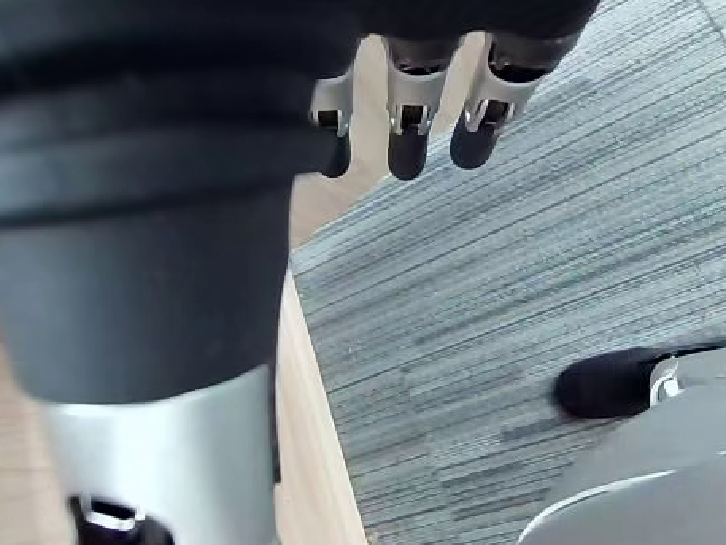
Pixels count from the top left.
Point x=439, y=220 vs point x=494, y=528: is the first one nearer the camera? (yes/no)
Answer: no
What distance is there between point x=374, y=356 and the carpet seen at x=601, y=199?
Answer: Around 34.5 cm, point to point.
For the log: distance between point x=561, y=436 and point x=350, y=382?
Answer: The distance is about 27.1 cm.
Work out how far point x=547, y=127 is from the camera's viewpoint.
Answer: Depth: 62.8 cm.
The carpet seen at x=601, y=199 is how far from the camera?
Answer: The camera is 58.9 cm from the carpet seen at x=601, y=199.
